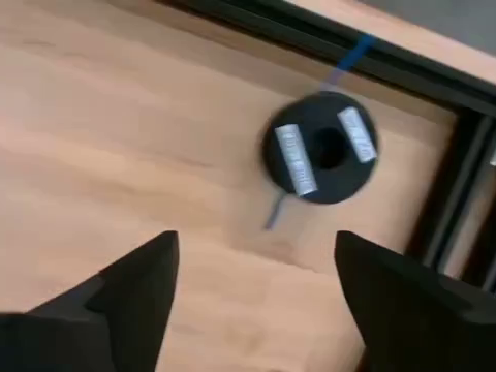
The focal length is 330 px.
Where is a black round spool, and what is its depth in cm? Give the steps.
Pixel: (323, 150)
Endpoints: (293, 101), (331, 204)
Span in pixels = √((331 - 293)² + (204 - 101)²) = 110 px
Physical span ≈ 6.6 cm
Depth = focal length · physical span / span in pixels = 330 · 6.6 / 110 = 19.8 cm
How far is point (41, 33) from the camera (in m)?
0.20
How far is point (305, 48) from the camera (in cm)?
21.0
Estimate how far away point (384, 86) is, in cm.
22.8
